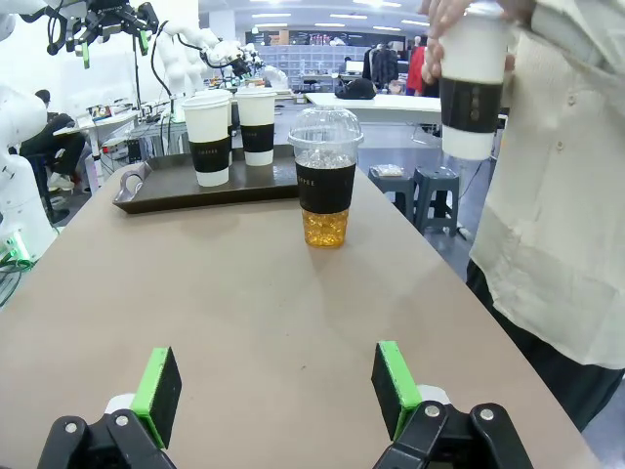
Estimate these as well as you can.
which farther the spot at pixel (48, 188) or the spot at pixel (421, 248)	the spot at pixel (48, 188)
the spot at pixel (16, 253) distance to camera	64.2 centimetres
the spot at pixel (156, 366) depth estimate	10.6 centimetres
